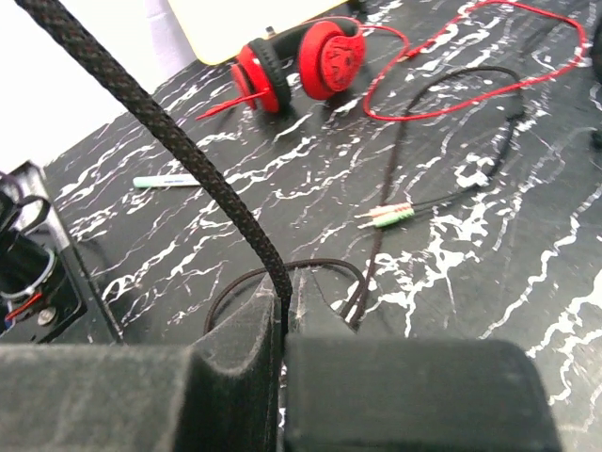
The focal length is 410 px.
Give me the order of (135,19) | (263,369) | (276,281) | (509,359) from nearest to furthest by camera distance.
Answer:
(509,359) < (263,369) < (276,281) < (135,19)

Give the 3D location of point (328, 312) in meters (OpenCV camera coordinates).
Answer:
(0.007, 0.021, 0.100)

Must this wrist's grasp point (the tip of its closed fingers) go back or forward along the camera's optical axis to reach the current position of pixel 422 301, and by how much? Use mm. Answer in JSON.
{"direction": "forward", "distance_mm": 149}

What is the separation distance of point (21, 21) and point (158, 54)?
7.89 inches

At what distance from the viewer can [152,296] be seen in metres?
0.40

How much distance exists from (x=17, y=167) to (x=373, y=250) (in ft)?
2.10

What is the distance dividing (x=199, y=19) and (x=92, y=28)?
0.18 m

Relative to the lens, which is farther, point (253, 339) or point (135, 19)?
point (135, 19)

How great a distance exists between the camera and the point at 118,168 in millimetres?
583

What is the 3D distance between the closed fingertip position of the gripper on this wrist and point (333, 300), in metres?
0.18

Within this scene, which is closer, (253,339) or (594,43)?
(253,339)

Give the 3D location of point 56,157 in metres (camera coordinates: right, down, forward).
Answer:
(-0.401, -0.112, 0.677)

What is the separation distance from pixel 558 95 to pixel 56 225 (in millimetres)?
599

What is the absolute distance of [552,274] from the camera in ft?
0.91

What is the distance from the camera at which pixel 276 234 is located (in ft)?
1.29

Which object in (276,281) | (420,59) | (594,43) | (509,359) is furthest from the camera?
(420,59)

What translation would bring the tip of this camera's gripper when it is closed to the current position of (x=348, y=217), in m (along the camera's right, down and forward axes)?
(0.048, -0.027, 0.227)

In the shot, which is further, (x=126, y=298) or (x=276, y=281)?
(x=126, y=298)

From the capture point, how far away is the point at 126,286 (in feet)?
1.37

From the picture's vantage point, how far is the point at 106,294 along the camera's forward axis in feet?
1.38

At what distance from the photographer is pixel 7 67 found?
61.3 centimetres

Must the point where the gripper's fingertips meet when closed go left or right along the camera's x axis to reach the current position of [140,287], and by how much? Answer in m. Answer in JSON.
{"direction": "left", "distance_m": 0.156}

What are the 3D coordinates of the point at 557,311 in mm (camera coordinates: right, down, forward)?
(168, 56, 261)

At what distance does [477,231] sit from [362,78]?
28.1 cm

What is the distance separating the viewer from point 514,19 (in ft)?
1.60

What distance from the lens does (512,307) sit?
27.3 cm

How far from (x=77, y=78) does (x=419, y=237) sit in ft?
2.05
